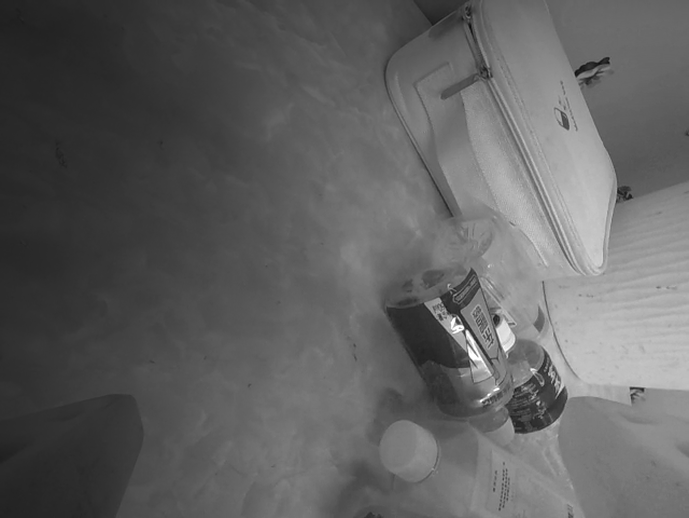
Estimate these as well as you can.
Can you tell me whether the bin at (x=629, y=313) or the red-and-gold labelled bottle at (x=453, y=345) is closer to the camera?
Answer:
red-and-gold labelled bottle
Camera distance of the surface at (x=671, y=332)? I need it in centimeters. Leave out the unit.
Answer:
42
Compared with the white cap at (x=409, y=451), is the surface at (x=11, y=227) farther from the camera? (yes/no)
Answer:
No
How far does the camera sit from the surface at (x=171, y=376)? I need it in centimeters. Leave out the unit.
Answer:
19
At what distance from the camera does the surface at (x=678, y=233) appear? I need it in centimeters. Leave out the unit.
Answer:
42
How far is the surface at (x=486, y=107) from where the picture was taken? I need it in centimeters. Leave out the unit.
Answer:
32
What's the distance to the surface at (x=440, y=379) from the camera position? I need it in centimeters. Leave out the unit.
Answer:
28
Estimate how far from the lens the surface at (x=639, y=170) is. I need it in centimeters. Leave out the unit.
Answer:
62
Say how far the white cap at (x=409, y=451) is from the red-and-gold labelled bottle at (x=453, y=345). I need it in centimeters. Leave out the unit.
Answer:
7
